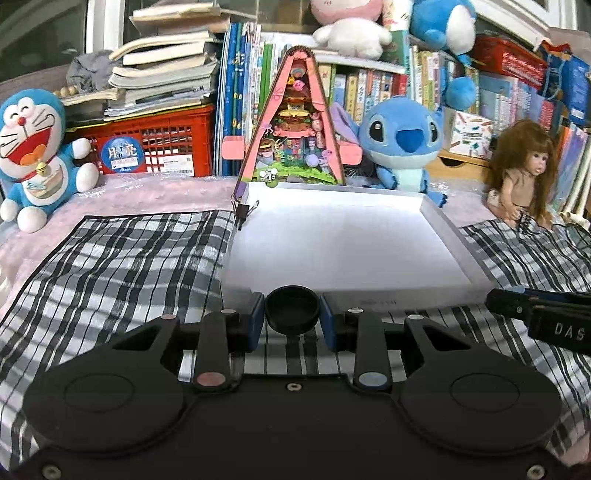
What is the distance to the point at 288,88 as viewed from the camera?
0.363 metres

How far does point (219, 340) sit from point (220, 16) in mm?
544

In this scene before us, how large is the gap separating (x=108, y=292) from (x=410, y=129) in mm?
461

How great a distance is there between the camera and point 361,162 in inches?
19.56

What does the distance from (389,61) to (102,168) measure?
0.658m

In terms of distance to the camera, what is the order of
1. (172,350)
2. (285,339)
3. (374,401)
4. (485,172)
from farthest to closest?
(485,172) → (285,339) → (172,350) → (374,401)

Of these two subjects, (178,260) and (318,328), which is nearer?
(318,328)

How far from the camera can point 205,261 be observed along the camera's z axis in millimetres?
295

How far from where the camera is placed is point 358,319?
0.094 m

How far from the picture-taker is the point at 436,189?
0.524m

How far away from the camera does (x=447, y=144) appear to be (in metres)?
0.519

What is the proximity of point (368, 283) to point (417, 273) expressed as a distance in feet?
0.236

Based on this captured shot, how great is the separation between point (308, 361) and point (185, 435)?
0.191 meters

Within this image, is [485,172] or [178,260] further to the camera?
[485,172]

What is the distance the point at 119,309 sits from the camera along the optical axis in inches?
9.30

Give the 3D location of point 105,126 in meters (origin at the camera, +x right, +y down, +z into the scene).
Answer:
(-0.359, -0.202, 0.409)

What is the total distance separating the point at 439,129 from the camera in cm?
40.2

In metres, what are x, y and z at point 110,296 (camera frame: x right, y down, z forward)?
(-0.197, 0.069, 0.244)

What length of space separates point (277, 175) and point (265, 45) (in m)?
0.244

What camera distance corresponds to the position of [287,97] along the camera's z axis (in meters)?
0.378

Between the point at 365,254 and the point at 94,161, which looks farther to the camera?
the point at 94,161

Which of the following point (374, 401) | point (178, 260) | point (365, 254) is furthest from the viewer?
point (365, 254)

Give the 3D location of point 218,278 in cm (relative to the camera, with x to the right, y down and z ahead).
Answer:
(-8.0, 4.9, 28.2)
